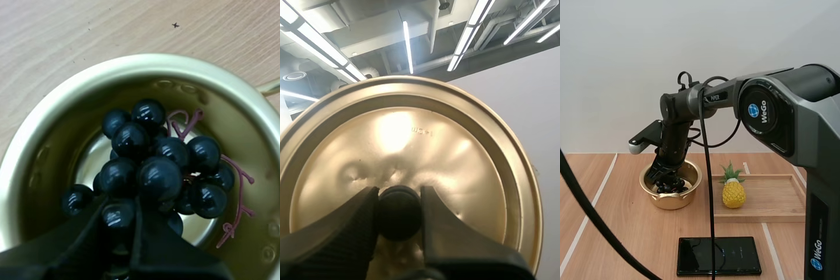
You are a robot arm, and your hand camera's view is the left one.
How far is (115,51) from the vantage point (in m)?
0.186

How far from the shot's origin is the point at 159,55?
117 mm

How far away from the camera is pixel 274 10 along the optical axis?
19.3cm

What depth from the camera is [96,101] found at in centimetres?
12.7

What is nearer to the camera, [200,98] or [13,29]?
[200,98]

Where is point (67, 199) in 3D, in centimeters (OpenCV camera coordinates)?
(-3.9, 3.2, 12.2)

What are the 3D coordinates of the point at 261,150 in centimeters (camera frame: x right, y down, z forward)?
(7.0, 0.6, 12.6)

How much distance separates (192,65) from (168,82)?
1.5 centimetres

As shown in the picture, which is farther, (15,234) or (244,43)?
(244,43)

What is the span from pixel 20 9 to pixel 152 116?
15.2cm

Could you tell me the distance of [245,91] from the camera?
0.377 ft

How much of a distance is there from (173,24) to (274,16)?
90 millimetres

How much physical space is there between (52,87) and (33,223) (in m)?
0.106

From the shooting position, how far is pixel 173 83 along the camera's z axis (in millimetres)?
124

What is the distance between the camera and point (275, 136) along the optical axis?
116 mm

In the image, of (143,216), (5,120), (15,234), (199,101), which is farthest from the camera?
(5,120)

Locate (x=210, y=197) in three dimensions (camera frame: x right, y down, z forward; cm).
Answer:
(3.3, 2.7, 10.4)

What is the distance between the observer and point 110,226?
9.0 centimetres

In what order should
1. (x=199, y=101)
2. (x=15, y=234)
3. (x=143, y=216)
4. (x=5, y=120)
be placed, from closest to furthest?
(x=143, y=216) → (x=15, y=234) → (x=199, y=101) → (x=5, y=120)

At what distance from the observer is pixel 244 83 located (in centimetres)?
11.5

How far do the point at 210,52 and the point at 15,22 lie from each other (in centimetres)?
16.1

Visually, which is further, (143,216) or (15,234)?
(15,234)
